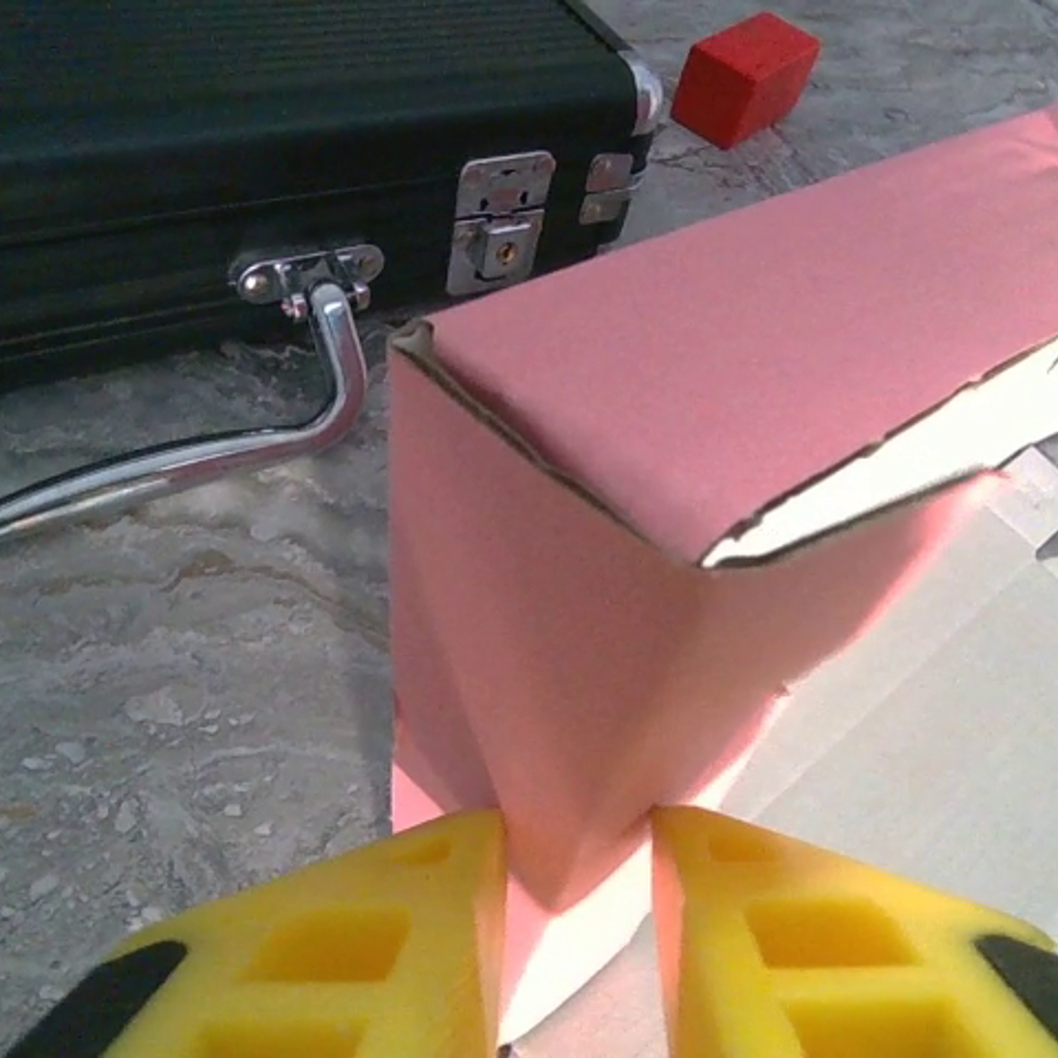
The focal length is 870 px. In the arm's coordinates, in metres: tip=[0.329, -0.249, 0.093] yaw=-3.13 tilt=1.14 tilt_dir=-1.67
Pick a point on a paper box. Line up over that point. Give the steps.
Paper box: pixel (732, 397)
Going straight down, the gripper lands at: (576, 855)
Error right in the image: about 0.002 m
Error up in the image: about 0.019 m
Image right, in the arm's axes = (cos(yaw), sin(yaw)) = (cos(-3.13), sin(-3.13)) = (-1.000, -0.012)
Image up, in the arm's axes = (-sin(yaw), cos(yaw)) = (0.012, -1.000)
Move = error right * image right + error up * image up = 0.002 * (-1.000, -0.012) + 0.019 * (0.012, -1.000) = (-0.002, -0.019) m
Target = tip + move = (0.329, -0.249) + (-0.002, -0.019) = (0.327, -0.268) m
Distance to move = sqrt((-0.002)^2 + (-0.019)^2) = 0.019 m
Lined up already (within 0.02 m)? 0.019 < 0.02, so yes
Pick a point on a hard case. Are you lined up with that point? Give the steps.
Hard case: pixel (179, 133)
Going straight down, the gripper lands at: (576, 855)
Error right in the image: about -0.079 m
Error up in the image: about 0.140 m
Image right, in the arm's axes = (cos(yaw), sin(yaw)) = (cos(-3.13), sin(-3.13)) = (-1.000, -0.012)
Image up, in the arm's axes = (-sin(yaw), cos(yaw)) = (0.012, -1.000)
Move = error right * image right + error up * image up = -0.079 * (-1.000, -0.012) + 0.140 * (0.012, -1.000) = (0.081, -0.139) m
Target = tip + move = (0.329, -0.249) + (0.081, -0.139) = (0.410, -0.388) m
Distance to move = sqrt(0.081^2 + (-0.139)^2) = 0.161 m
Lined up (within 0.02 m)? 0.161 >= 0.02, so no
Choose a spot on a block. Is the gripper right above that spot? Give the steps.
Block: pixel (741, 71)
Going straight down, the gripper lands at: (576, 855)
Error right in the image: about 0.073 m
Error up in the image: about 0.302 m
Image right, in the arm's axes = (cos(yaw), sin(yaw)) = (cos(-3.13), sin(-3.13)) = (-1.000, -0.012)
Image up, in the arm's axes = (-sin(yaw), cos(yaw)) = (0.012, -1.000)
Move = error right * image right + error up * image up = 0.073 * (-1.000, -0.012) + 0.302 * (0.012, -1.000) = (-0.069, -0.303) m
Target = tip + move = (0.329, -0.249) + (-0.069, -0.303) = (0.260, -0.552) m
Distance to move = sqrt((-0.069)^2 + (-0.303)^2) = 0.311 m
Lined up (within 0.02 m)? 0.311 >= 0.02, so no
